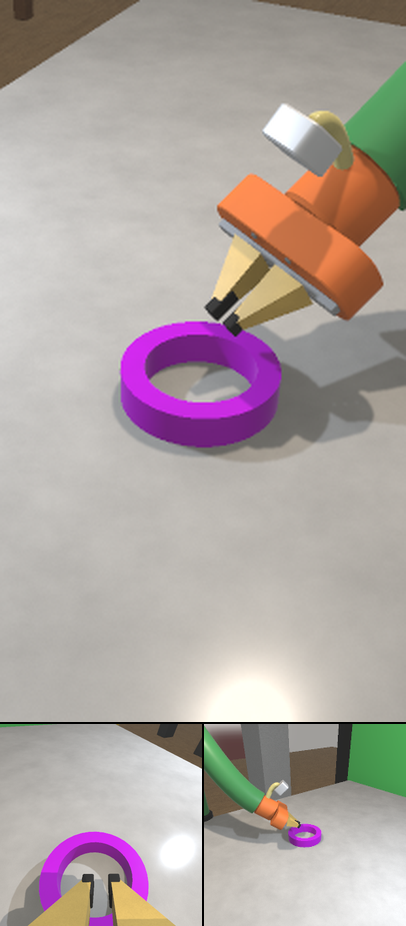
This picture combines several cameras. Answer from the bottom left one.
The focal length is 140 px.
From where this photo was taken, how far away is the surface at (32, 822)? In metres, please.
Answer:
0.211 metres
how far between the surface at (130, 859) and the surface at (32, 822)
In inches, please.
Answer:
6.0 inches
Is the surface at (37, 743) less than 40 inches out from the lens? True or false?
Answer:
true
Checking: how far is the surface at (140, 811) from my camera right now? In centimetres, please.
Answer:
24.5 centimetres
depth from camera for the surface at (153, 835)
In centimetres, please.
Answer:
21.1 centimetres
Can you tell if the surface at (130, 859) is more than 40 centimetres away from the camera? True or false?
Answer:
false
